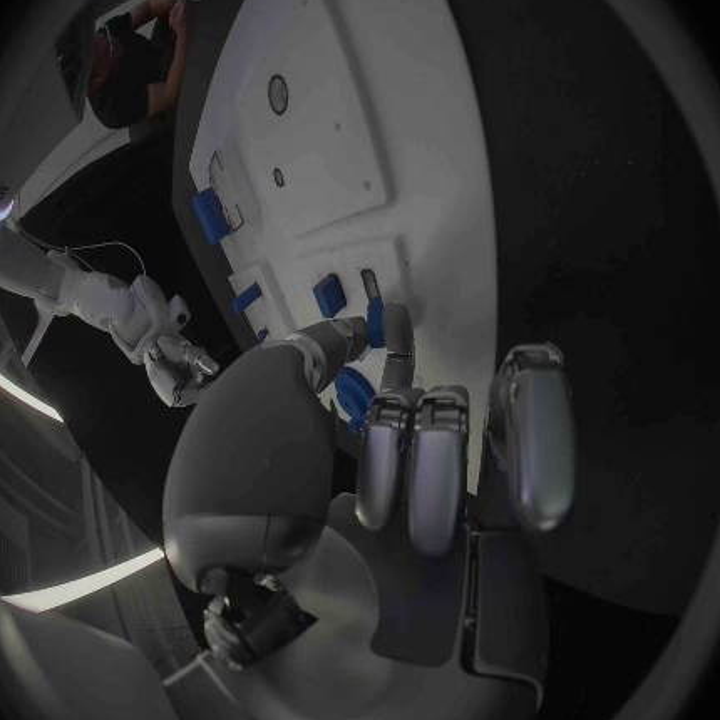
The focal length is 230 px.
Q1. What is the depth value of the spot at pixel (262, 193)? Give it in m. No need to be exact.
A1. Approx. 0.19 m

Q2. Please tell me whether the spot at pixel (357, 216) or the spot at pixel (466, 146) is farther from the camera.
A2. The spot at pixel (357, 216)

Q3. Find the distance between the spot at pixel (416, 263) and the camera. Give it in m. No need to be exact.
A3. Approx. 0.13 m

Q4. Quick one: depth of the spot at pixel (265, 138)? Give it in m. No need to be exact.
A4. Approx. 0.13 m

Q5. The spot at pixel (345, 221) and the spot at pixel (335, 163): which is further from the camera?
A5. The spot at pixel (345, 221)

